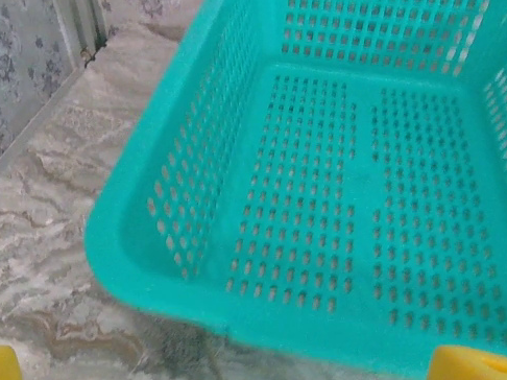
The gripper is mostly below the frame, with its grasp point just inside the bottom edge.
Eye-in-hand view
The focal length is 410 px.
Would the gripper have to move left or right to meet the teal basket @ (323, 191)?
Pretty sure it's right.
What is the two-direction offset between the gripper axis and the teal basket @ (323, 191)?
Move the gripper 7.6 cm to the right and 4.4 cm down.
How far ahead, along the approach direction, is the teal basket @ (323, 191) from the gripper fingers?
About 21.5 cm along the axis.
